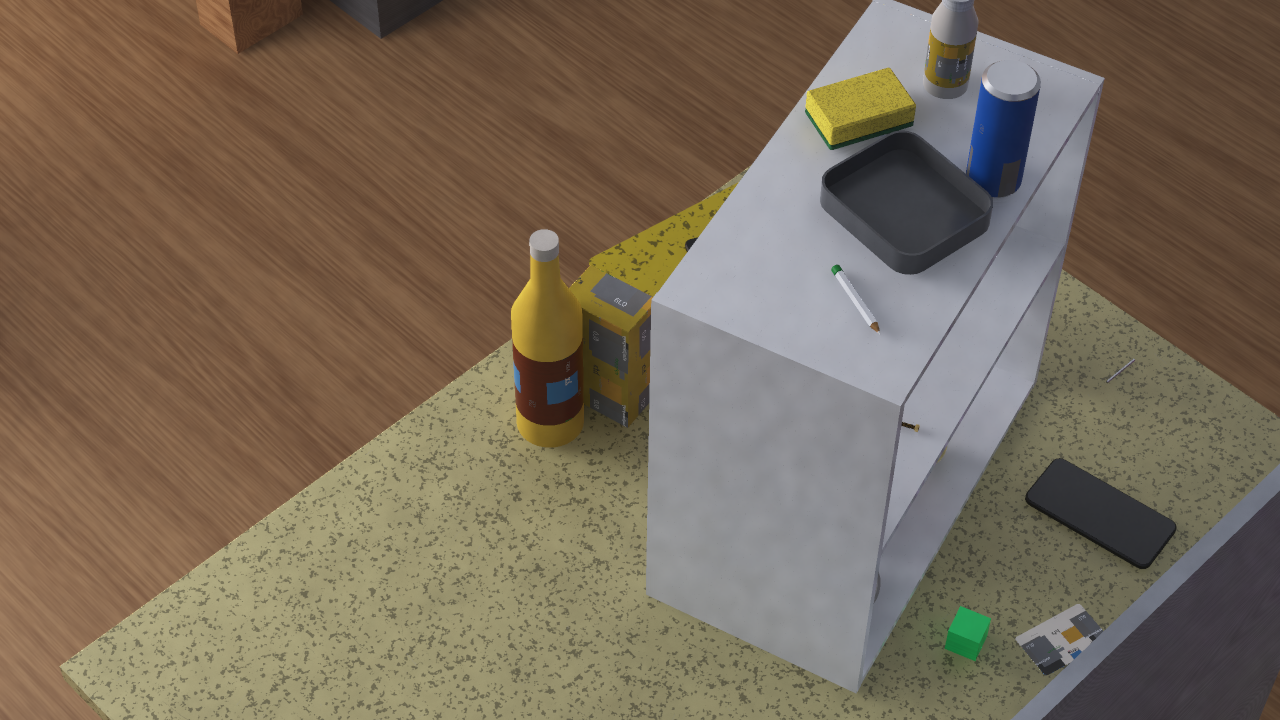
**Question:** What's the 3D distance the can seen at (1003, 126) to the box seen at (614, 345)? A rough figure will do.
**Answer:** About 0.6 m

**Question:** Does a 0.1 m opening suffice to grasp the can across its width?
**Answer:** Yep

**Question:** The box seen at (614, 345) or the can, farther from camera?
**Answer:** The box

